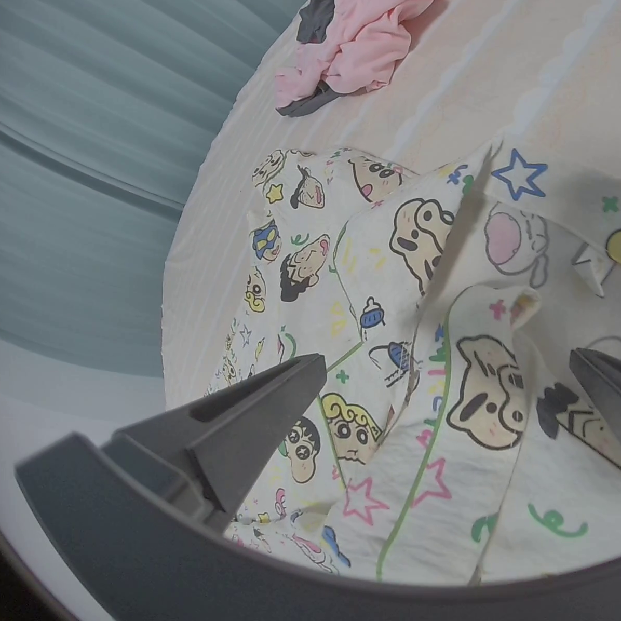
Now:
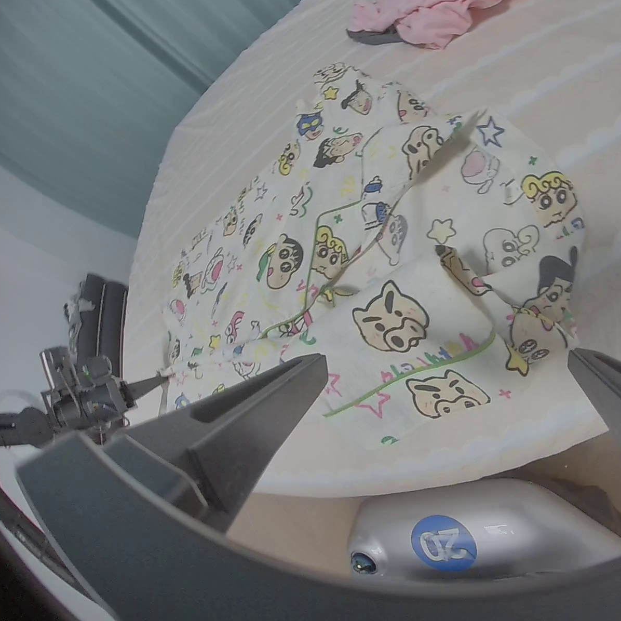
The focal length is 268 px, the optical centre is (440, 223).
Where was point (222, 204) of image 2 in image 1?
[216, 353]
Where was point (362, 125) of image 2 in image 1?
[323, 224]
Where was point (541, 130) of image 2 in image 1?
[584, 141]
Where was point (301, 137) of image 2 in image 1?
[260, 262]
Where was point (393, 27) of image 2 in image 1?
[322, 83]
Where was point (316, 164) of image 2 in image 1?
[285, 297]
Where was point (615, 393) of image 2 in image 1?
on the gripper
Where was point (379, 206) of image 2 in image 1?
[392, 349]
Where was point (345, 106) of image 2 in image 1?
[295, 204]
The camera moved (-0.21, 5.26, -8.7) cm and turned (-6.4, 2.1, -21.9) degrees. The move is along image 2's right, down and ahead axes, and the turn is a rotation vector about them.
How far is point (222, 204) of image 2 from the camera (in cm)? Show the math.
Same point in image 1: (216, 353)
Lens distortion: too large to triangulate
Depth ≈ 38.2 cm
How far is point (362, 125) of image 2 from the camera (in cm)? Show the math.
Same point in image 1: (323, 224)
Lens distortion: small
With the camera's turn undone = (323, 224) rotated by (6.4, -2.1, 21.9) degrees = (324, 147)
Shift in x = 324 − 362 = -38 px
Pixels from centre = 324 − 440 = -116 px
Depth = (focal length × move right − pixels from centre × move ahead) ÷ shift = (268 × (-0.21) − (-116) × (-8.7)) ÷ (-38) = (-56.28 − 1009.2) ÷ (-38) = -1065.48 ÷ (-38) = 28.0 cm
